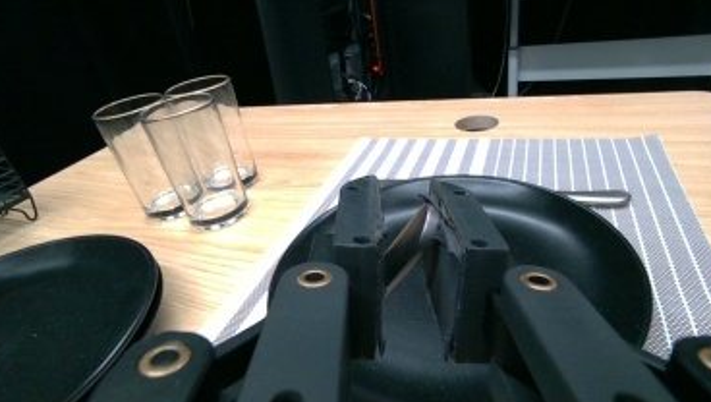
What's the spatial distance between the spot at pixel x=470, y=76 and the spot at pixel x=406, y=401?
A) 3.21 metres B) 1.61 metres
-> B
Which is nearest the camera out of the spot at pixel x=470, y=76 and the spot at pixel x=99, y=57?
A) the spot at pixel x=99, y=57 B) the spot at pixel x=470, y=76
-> A
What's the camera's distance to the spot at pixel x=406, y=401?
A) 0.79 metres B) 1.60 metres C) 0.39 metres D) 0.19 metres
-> D
